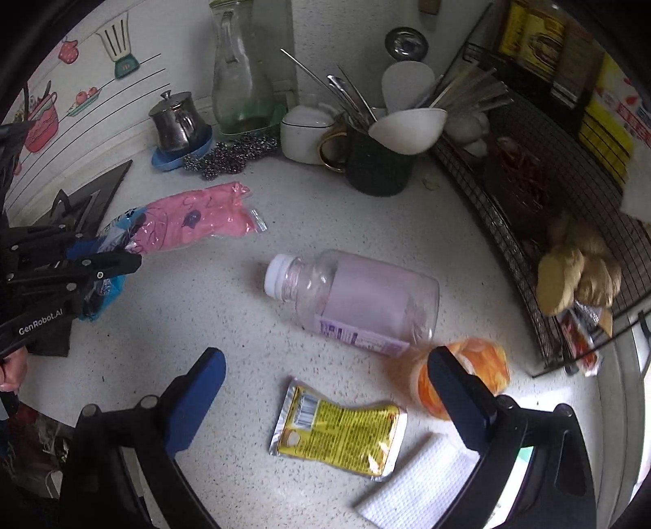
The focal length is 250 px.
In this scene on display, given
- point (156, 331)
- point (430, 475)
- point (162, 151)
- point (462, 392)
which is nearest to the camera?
point (462, 392)

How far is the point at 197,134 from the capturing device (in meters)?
0.308

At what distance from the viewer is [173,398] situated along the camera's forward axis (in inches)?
2.59

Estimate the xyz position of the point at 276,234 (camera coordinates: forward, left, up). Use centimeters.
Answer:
(25.7, 5.5, 4.8)

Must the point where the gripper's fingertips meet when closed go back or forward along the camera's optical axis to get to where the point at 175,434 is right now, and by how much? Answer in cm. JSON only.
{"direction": "back", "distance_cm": 7.2}

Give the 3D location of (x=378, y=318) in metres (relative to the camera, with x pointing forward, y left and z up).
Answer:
(0.177, -0.037, -0.029)

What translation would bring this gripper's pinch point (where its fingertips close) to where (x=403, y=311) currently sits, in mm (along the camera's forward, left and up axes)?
(47, -55, 13)

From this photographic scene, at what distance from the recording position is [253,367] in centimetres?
19.2

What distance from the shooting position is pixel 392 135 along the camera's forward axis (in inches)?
7.01

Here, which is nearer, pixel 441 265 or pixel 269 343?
pixel 269 343

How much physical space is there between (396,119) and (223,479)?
0.330 m

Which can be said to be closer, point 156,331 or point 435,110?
point 435,110

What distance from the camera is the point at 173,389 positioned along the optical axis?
7.0cm

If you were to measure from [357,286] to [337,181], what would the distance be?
0.572 feet

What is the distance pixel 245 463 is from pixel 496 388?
20.2cm

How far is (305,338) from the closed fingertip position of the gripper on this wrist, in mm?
79

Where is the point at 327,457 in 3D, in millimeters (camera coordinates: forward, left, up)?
(155, 0, -138)

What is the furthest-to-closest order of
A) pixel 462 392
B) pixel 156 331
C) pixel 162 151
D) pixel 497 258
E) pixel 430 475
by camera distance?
pixel 162 151 > pixel 497 258 > pixel 156 331 > pixel 430 475 > pixel 462 392

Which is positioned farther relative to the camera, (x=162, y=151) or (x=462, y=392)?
(x=162, y=151)

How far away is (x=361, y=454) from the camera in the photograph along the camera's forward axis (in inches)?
6.09

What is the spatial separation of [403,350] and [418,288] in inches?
2.00

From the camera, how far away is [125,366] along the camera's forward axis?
0.601 ft

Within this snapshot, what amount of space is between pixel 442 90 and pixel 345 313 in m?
0.285

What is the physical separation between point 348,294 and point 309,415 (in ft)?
0.332

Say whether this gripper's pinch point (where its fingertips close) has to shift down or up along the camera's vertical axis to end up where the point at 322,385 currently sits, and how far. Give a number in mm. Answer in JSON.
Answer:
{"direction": "down", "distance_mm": 49}

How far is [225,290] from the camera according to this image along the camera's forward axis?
0.226m

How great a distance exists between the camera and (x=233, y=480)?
0.465 feet
